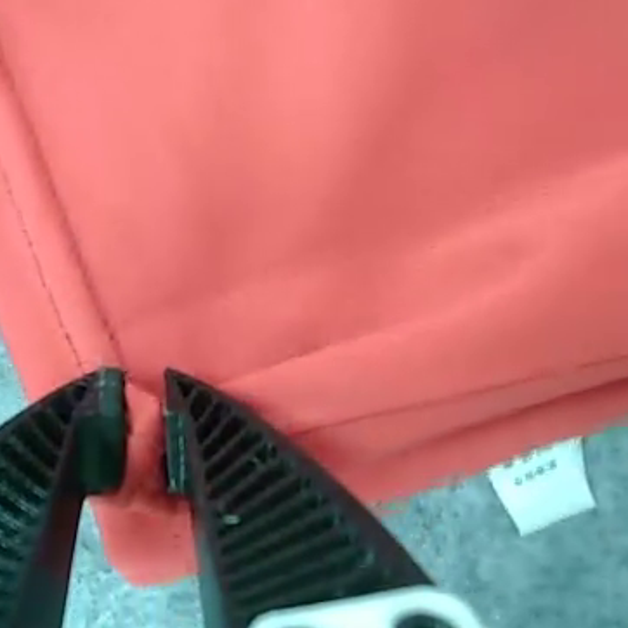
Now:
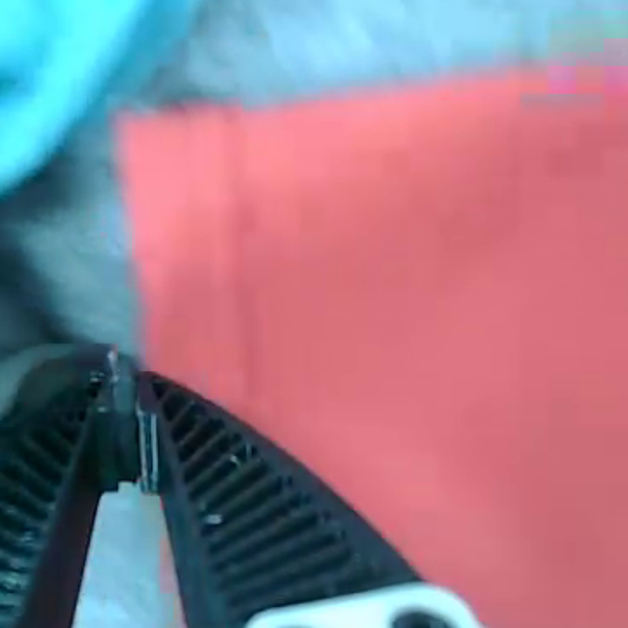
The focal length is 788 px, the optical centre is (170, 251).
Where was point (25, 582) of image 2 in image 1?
on the gripper
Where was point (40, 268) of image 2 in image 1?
out of view
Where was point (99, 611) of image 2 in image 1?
out of view
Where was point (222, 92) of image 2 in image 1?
out of view
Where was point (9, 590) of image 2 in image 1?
on the gripper
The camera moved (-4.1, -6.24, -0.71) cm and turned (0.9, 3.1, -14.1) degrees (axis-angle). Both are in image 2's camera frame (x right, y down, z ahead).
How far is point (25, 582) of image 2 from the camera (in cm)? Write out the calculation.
Match in image 1: it moves with the camera, so can't triangulate
Depth ~ 8.2 cm
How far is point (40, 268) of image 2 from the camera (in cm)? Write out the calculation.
Match in image 1: out of view, so can't triangulate
Depth ~ 14.2 cm
